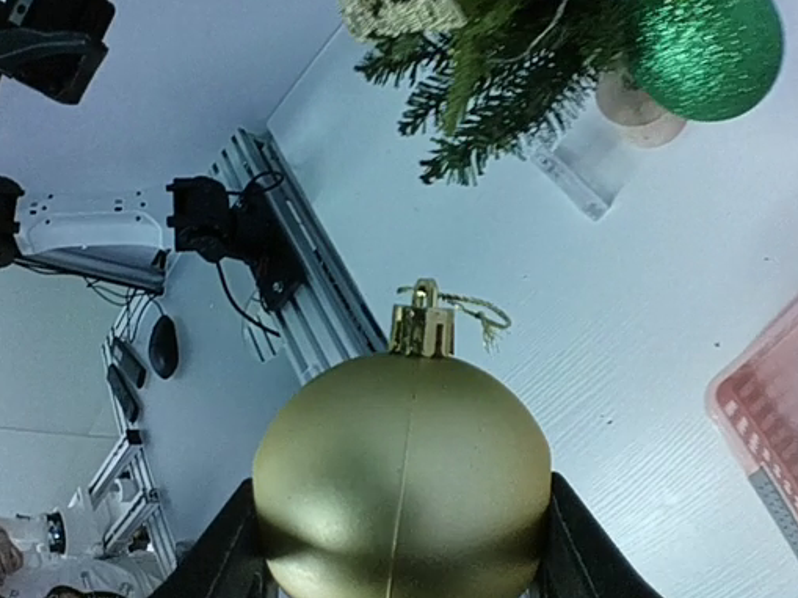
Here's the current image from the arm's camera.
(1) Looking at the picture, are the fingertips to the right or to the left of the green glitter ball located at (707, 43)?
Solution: Left.
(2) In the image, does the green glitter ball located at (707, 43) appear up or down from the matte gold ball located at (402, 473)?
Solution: Up.
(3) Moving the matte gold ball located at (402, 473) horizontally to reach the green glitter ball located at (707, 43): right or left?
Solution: Right.
